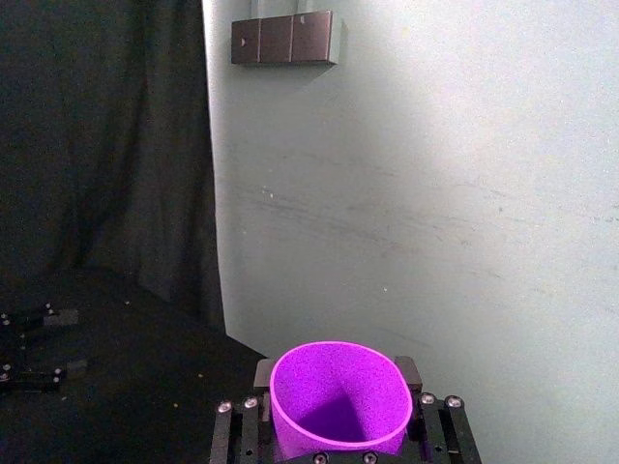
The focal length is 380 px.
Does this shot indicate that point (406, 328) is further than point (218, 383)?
Yes

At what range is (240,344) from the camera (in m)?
0.622

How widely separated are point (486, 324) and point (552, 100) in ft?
1.272

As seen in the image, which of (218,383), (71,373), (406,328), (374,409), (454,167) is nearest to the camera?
(374,409)

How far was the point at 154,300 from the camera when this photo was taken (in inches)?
29.33

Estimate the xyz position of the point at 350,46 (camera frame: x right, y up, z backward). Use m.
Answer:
(0.081, 0.361, -0.736)

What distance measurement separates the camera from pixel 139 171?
91.2 cm

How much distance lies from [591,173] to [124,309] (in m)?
0.806

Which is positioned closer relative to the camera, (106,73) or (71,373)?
(71,373)

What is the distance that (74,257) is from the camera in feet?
2.826

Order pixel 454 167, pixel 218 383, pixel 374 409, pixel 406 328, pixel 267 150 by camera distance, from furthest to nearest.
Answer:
pixel 267 150, pixel 406 328, pixel 454 167, pixel 218 383, pixel 374 409

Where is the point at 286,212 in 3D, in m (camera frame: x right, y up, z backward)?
(-0.052, 0.048, -0.904)

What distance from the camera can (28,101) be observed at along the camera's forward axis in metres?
0.715

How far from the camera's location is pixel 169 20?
850 millimetres

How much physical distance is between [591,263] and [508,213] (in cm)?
13.9

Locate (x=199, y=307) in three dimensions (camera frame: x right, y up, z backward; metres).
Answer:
(-0.284, -0.197, -0.991)

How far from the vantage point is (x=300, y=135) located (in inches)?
33.11

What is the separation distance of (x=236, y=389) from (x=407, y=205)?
17.47 inches

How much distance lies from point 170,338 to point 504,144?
630 mm

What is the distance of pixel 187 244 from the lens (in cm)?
97.3

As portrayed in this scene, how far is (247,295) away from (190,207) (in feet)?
0.935

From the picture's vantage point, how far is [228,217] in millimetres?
1030

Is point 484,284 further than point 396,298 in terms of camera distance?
No
